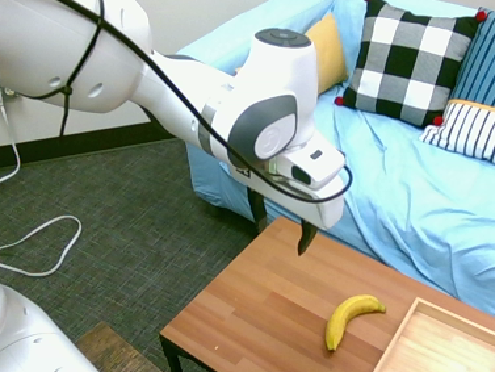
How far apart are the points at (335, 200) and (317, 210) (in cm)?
3.5
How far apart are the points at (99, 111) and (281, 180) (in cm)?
38.1
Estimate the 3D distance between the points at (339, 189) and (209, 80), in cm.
23.5
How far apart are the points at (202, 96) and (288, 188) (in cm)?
21.1
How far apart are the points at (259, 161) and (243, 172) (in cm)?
20.7
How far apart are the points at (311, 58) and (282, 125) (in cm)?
9.3
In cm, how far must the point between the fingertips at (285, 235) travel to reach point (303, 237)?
6.2
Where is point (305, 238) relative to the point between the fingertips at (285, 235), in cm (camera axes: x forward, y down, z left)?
-5.6, 0.6, -3.0
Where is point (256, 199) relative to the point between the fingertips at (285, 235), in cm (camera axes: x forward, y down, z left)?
-2.7, -6.0, 4.8
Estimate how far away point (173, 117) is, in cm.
65.0
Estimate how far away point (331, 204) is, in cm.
74.1
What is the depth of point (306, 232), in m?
0.827
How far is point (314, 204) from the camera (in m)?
0.761
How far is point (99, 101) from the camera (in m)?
0.420
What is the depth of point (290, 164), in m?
0.718
